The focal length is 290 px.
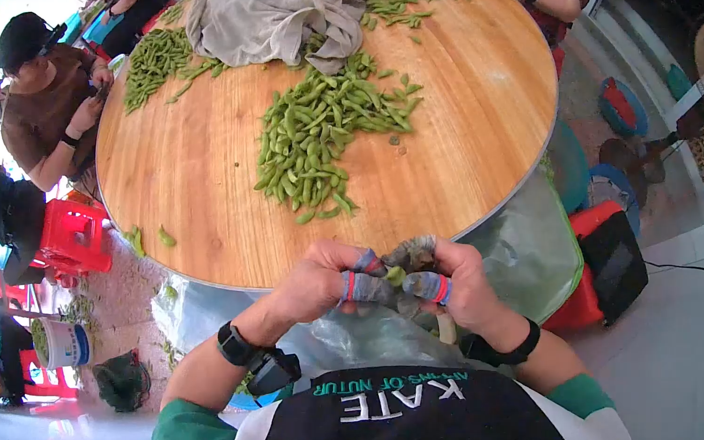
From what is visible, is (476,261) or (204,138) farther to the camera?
(204,138)

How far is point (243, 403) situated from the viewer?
29.0cm

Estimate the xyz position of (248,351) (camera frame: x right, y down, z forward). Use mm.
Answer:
(-106, 134, 259)

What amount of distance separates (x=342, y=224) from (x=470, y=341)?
22.9 centimetres

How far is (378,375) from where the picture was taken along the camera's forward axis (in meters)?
0.265

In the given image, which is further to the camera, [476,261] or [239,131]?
[239,131]

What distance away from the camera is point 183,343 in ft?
1.189

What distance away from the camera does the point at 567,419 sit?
0.461 ft

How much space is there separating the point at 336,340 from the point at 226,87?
18.59 inches

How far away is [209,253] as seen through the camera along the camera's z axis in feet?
1.231

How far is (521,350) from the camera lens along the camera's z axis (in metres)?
0.260

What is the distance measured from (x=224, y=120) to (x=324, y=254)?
327 millimetres

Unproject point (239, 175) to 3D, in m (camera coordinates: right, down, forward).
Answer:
(-0.168, -0.067, 0.405)

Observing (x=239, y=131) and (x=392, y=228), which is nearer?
(x=392, y=228)

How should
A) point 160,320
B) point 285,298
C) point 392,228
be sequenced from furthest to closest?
1. point 160,320
2. point 392,228
3. point 285,298

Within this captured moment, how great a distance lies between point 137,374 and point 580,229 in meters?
1.756

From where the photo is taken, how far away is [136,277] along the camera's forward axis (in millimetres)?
1086

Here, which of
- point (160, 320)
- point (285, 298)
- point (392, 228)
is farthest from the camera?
point (160, 320)

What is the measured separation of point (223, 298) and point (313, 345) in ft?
0.542

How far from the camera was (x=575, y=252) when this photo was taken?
0.372 m

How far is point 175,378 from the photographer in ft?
0.812

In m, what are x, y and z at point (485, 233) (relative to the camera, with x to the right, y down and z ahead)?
(0.203, 0.021, 0.405)

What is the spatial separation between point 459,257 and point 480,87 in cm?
32.0
